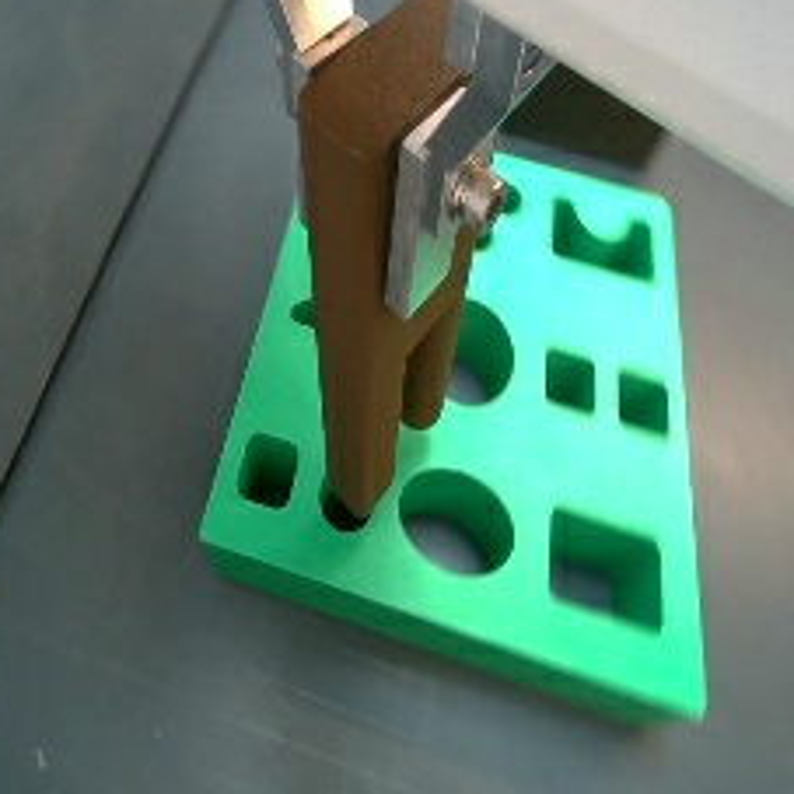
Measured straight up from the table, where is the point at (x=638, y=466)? 4.9 centimetres
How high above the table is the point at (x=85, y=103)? 4.7 centimetres
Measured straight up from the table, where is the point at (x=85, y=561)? 0.0 centimetres
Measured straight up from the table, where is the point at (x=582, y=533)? 3.5 centimetres
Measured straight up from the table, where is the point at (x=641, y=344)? 4.9 centimetres
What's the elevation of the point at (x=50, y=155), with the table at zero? 4.9 centimetres
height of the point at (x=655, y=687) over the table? 5.0 centimetres
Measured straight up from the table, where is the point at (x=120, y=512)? 0.0 centimetres
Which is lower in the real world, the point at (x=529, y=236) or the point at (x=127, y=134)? the point at (x=127, y=134)
